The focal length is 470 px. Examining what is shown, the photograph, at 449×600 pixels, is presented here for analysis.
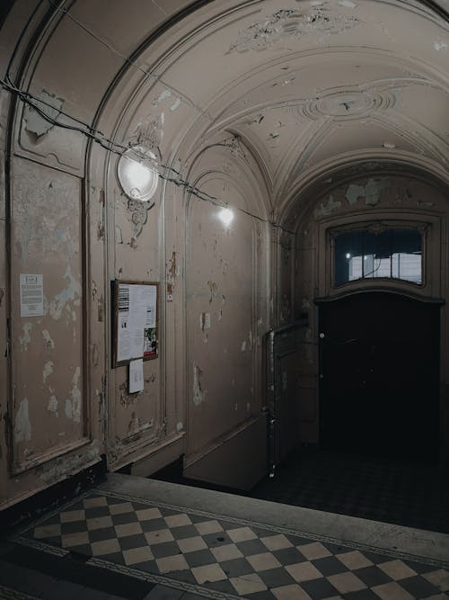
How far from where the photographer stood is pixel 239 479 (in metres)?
6.18

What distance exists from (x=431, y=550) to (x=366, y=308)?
18.4ft

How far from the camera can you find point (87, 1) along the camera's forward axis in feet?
9.01

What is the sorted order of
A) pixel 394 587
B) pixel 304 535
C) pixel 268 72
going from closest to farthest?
pixel 394 587, pixel 304 535, pixel 268 72

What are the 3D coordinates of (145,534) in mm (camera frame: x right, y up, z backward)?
(-472, -1392, -2814)

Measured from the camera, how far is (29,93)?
2.93 m

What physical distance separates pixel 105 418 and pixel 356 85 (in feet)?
12.6

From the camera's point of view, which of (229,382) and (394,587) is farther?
(229,382)

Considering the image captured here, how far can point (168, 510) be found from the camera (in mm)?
3135

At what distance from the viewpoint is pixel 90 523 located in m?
2.95

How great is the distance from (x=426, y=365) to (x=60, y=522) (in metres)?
6.34

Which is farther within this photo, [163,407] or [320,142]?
[320,142]

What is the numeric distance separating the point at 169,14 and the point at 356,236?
18.8 ft

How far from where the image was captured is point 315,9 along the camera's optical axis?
3.29 m

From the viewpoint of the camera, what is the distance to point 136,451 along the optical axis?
4027mm

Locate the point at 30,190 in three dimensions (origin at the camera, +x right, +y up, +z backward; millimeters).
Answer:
(-1250, 704, -3045)

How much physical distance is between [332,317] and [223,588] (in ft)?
20.8

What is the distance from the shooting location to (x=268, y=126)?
18.4 ft

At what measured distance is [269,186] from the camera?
22.5 ft

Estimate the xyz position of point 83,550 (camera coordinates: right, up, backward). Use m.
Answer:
(-0.78, -1.39, -2.64)

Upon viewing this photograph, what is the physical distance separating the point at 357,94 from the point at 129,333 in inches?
131

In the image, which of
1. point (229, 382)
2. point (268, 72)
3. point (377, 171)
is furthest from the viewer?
point (377, 171)

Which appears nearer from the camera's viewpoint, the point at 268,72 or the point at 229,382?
the point at 268,72
